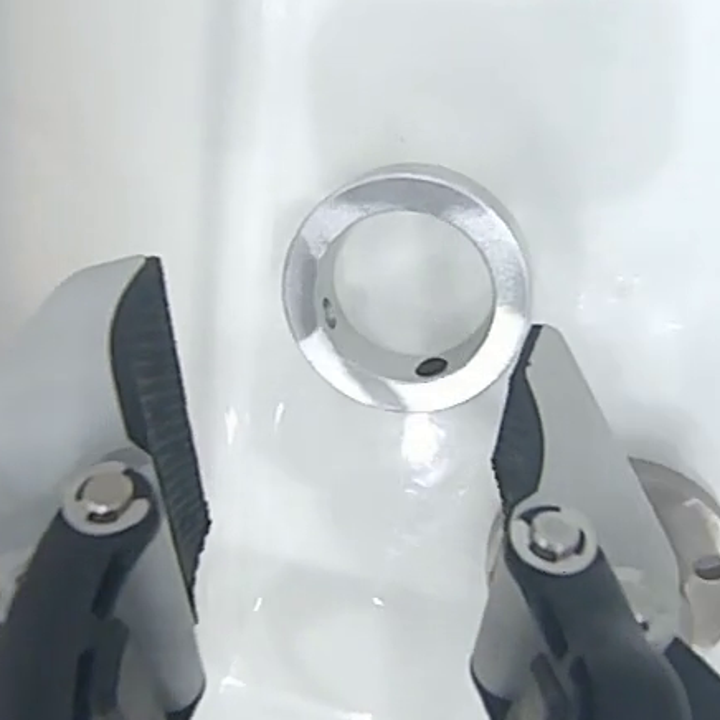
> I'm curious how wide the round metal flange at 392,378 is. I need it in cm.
Close to 5.0 centimetres.
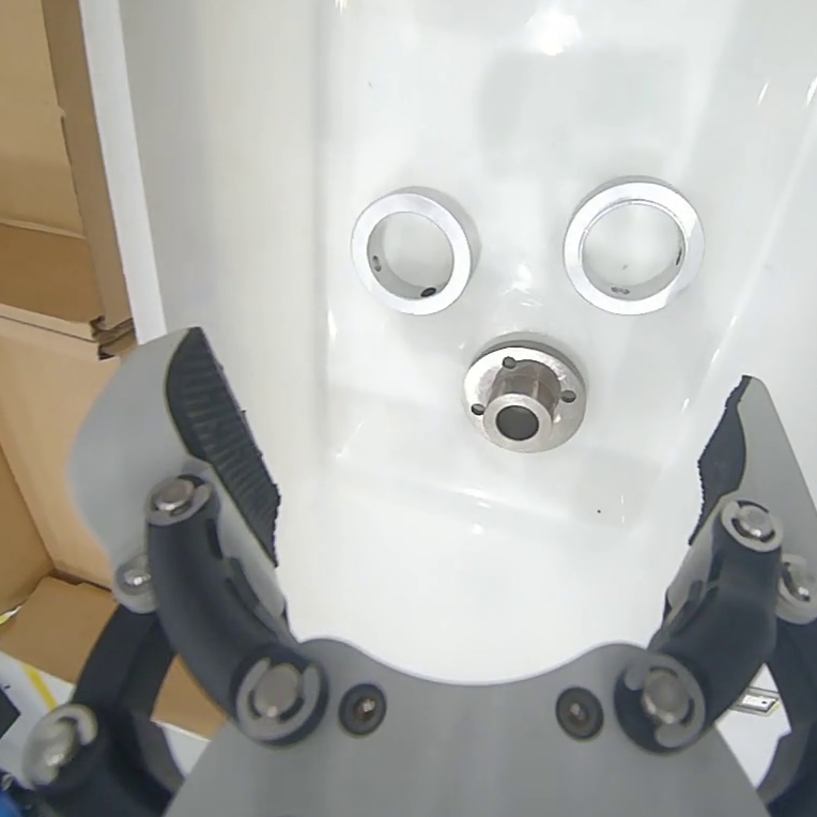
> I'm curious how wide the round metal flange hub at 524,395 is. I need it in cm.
Close to 5.4 centimetres.
